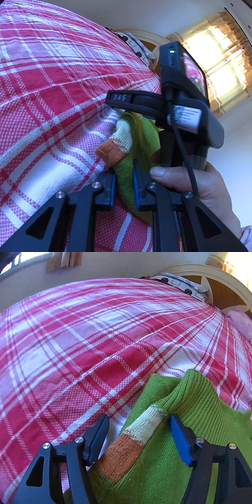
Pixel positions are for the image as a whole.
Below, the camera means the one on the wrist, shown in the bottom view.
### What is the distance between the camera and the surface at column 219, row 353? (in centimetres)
23.5cm

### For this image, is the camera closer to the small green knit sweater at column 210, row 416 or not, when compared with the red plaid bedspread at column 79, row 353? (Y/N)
Y

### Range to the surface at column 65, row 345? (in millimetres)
160mm

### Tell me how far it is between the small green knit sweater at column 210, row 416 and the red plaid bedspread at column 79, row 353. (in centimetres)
19.2cm

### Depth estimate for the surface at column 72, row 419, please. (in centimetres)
10.6cm

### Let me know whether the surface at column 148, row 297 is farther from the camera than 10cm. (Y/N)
Y

